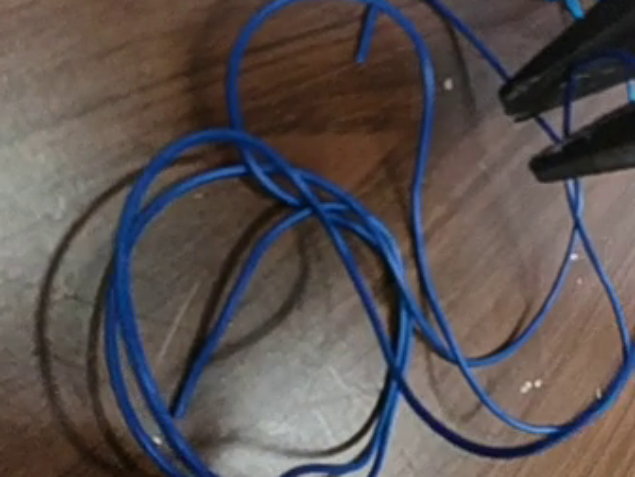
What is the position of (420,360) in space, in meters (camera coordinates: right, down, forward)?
(0.025, 0.030, 0.151)

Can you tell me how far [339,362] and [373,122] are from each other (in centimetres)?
5.7

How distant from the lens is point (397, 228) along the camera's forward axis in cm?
15.2

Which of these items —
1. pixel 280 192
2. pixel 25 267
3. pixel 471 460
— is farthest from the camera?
pixel 471 460

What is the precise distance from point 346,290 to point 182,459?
0.055 metres

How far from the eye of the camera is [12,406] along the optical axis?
0.096m

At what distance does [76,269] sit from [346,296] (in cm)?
6.0

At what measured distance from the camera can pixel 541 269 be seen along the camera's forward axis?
0.186 metres

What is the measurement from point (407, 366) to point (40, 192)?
3.56 inches

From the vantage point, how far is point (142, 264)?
11.3 cm

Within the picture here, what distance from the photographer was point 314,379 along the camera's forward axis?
133 mm

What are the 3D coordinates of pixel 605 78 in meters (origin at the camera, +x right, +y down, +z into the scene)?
(0.075, -0.042, 0.150)

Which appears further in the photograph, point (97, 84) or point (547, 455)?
point (547, 455)

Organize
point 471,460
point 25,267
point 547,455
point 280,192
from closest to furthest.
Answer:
point 25,267 < point 280,192 < point 471,460 < point 547,455

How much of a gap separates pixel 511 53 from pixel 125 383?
15.0 centimetres

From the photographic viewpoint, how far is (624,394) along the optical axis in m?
0.212

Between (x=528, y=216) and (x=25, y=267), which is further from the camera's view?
(x=528, y=216)

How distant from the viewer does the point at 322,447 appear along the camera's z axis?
13.2 cm

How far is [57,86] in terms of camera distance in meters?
0.106

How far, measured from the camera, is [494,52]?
18.3cm

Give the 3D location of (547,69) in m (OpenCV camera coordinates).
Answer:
(0.054, -0.040, 0.140)

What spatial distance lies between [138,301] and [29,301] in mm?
20

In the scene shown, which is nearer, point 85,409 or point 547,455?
point 85,409
